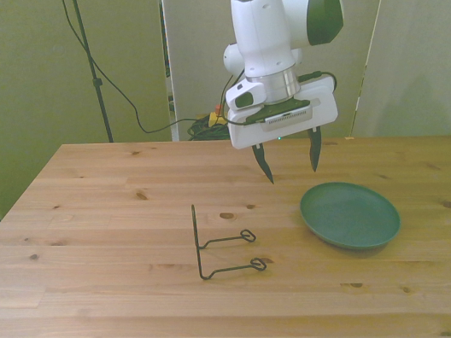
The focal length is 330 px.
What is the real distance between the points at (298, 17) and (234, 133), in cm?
22.2
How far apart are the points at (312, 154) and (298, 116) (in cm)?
8.9
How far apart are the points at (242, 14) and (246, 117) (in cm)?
17.2
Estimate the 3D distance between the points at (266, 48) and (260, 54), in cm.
1.4
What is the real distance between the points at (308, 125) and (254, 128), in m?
0.098
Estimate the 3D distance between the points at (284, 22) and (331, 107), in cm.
17.3
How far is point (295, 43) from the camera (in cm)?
58.8
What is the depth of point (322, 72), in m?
0.575
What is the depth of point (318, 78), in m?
0.580
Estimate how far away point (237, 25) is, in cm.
52.1
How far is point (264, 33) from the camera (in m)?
0.506
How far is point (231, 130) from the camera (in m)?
0.601
